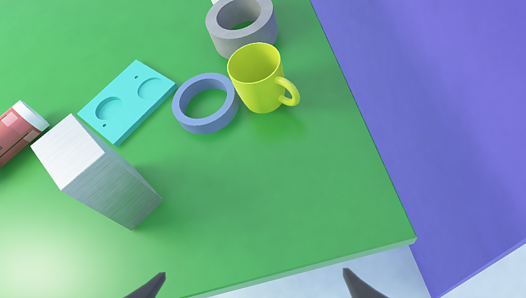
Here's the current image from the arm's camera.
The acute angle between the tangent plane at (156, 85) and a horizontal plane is 0°.
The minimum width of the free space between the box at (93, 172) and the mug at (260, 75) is 6.9 inches.
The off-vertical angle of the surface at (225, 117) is 1°.
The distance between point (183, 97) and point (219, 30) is 4.8 inches.
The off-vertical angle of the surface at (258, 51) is 1°.
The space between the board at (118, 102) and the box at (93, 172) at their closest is 2.0 inches.
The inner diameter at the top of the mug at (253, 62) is 2.8 inches.
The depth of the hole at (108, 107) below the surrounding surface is 0.4 inches.
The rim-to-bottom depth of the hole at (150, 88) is 0.2 inches.
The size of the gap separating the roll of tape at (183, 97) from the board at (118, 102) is 1.1 inches.
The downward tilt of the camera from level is 57°.
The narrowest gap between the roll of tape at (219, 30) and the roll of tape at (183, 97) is 2.0 inches.
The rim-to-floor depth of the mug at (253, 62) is 2.7 inches.
